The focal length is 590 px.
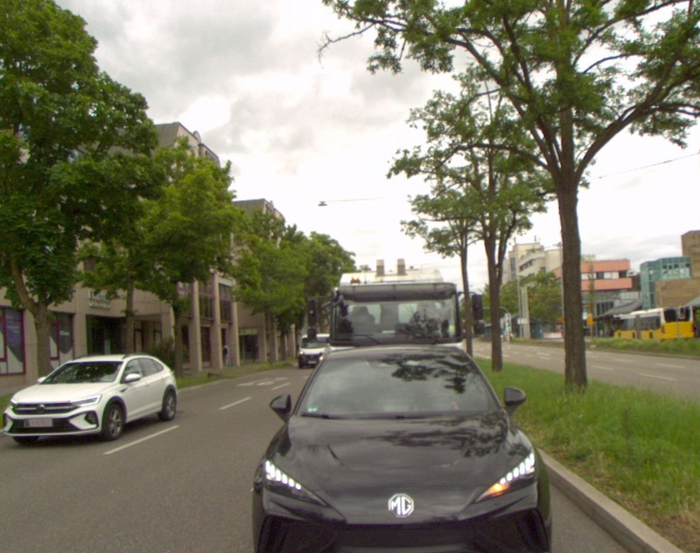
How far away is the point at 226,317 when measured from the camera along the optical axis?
43240mm

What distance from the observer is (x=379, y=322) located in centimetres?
1120

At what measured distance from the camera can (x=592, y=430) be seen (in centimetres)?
792

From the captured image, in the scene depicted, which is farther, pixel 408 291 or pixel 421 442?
pixel 408 291

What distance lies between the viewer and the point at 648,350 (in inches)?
1396

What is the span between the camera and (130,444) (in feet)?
34.5

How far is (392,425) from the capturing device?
4.38 metres

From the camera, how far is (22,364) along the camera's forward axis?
2695cm

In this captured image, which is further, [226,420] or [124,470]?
[226,420]

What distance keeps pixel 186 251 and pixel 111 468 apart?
16612mm

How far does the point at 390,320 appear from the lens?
1058cm

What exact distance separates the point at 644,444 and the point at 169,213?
21566mm

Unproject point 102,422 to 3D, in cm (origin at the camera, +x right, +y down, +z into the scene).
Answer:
(-418, 250, 997)

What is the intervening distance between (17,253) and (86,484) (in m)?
10.4

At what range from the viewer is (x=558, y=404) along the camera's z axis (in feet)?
33.5

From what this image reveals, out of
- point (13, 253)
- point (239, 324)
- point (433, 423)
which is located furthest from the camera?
point (239, 324)

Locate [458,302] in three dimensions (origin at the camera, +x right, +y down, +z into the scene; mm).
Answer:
(1781, 446, 9439)

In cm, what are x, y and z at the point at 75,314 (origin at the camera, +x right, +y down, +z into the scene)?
(-1405, 212, 3107)

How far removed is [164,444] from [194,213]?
46.4 ft

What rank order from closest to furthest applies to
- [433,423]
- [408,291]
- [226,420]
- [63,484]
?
[433,423] < [63,484] < [408,291] < [226,420]

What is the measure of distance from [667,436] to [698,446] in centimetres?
34

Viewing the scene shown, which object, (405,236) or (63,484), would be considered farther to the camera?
(405,236)

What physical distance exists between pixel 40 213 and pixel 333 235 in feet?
188
